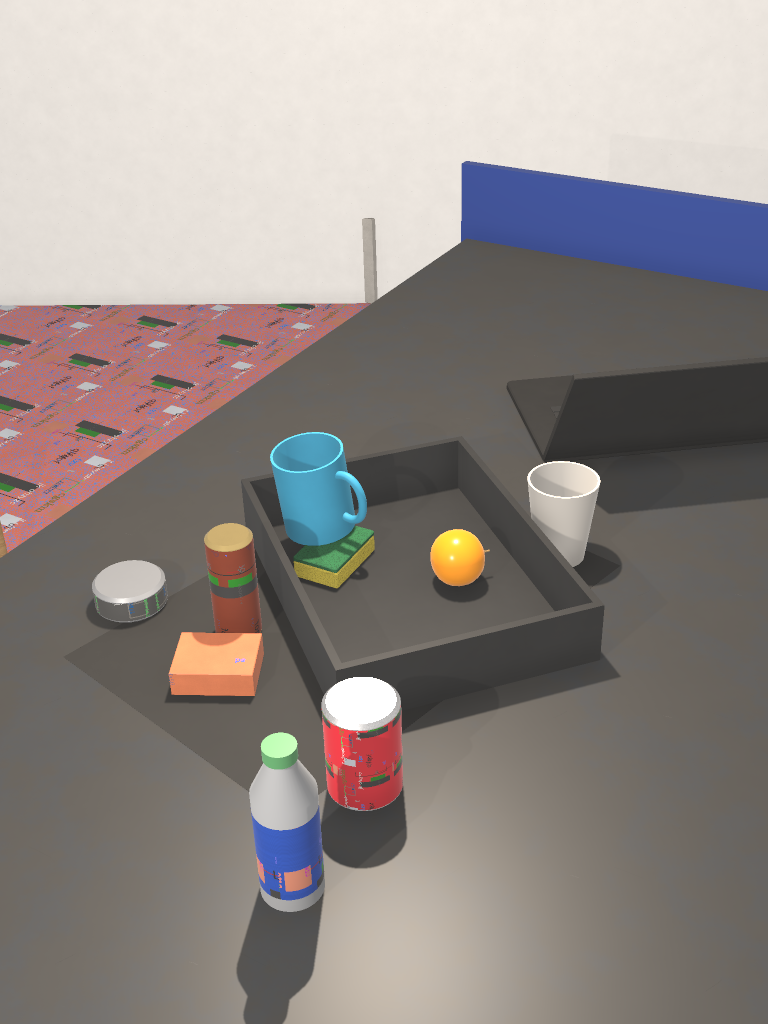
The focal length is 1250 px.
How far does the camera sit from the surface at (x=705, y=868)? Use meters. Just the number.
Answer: 1.12
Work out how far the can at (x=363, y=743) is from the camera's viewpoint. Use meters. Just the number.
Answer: 1.13
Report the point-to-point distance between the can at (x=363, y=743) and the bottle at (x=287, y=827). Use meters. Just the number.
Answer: 0.13
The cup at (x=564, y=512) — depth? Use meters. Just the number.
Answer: 1.46
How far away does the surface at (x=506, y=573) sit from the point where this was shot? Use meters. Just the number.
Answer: 1.50
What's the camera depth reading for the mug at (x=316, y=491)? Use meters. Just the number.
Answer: 1.47
